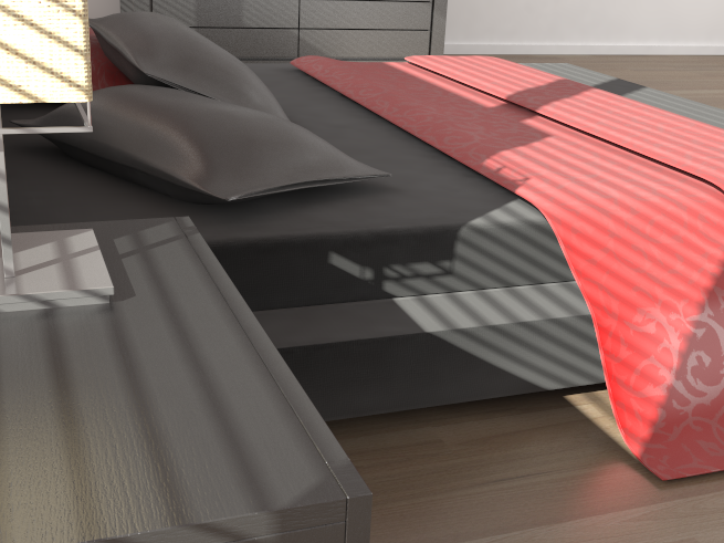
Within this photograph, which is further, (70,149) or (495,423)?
(70,149)

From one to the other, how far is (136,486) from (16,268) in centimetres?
43

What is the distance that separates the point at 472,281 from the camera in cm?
178

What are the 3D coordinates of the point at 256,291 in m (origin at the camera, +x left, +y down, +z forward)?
(0.17, 0.03, 1.64)

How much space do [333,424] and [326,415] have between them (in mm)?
104

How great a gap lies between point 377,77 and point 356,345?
5.30 feet

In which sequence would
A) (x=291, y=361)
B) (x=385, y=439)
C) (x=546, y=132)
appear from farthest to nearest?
1. (x=546, y=132)
2. (x=385, y=439)
3. (x=291, y=361)

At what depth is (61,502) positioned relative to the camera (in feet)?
2.27

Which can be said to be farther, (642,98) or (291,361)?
(642,98)

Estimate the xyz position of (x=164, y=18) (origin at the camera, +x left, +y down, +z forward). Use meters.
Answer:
(0.48, -0.62, 2.42)

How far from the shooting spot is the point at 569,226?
5.82ft

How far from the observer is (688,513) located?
1.46 metres

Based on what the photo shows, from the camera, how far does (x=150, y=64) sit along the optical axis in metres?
2.11

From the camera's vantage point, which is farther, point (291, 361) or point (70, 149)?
point (70, 149)

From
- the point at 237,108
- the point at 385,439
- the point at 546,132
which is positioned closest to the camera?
the point at 385,439

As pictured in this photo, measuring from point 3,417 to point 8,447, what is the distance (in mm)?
49

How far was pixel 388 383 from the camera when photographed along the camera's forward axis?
1.58 meters

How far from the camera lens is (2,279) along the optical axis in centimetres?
103

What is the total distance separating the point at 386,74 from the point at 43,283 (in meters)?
2.21

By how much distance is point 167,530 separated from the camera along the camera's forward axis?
0.67m

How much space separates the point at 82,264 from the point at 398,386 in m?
0.66

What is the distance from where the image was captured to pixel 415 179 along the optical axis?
6.61 ft

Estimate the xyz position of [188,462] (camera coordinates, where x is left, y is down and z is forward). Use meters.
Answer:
(0.13, 0.15, 0.75)
